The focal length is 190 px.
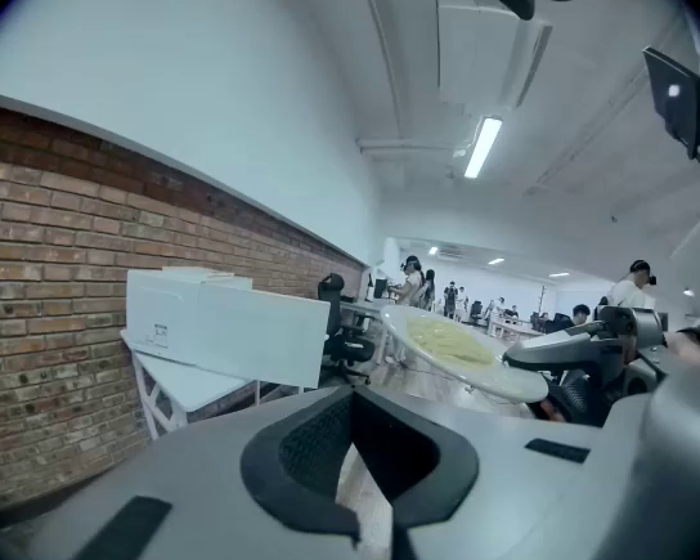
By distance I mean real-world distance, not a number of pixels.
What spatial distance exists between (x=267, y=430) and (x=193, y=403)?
0.45 meters

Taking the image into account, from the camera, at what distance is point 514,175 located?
2464 mm

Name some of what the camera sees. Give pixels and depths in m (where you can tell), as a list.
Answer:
- plate (453,352)
- microwave (228,326): 0.462 m

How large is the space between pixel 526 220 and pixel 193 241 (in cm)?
457.3

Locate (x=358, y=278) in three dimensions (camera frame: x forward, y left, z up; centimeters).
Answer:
(355.3, -15.3, 2.4)

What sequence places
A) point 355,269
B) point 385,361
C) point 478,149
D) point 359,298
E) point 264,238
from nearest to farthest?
point 264,238 → point 478,149 → point 385,361 → point 355,269 → point 359,298

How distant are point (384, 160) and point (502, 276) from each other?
4108mm

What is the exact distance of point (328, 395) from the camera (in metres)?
0.09

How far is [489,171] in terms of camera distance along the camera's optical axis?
8.551 feet

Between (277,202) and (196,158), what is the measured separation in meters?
0.57

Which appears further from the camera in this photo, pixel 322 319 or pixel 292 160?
pixel 292 160

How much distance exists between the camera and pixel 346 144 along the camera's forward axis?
1903 millimetres

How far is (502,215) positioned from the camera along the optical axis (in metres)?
2.95

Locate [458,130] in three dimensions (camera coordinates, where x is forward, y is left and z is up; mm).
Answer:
(1826, -1272, 1777)

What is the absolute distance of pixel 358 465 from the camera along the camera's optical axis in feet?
2.99

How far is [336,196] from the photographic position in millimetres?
1912

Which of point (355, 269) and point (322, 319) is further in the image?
point (355, 269)

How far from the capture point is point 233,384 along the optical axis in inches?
17.02
